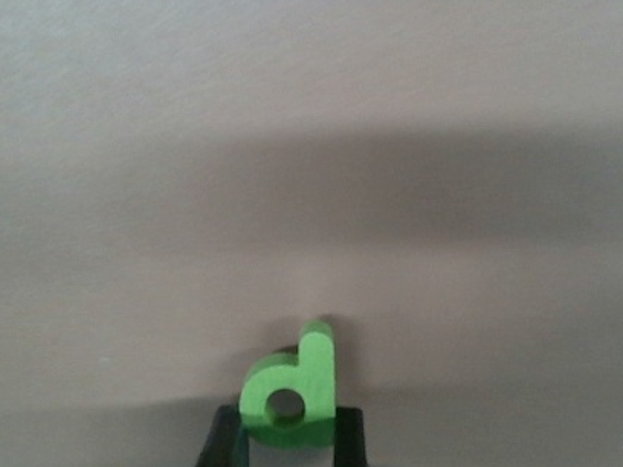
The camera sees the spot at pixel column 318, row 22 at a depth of 5.7 inches.
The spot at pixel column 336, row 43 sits 5.7 inches from the camera.
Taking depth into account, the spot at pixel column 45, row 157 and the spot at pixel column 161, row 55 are 1.6 inches apart.
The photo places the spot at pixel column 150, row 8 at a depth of 5.7 inches.
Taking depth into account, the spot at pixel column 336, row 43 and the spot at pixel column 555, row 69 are 2.2 inches apart.
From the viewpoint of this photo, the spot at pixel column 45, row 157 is 6.0 inches away.
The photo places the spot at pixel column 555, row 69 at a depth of 5.7 inches.
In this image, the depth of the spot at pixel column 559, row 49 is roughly 5.7 inches.
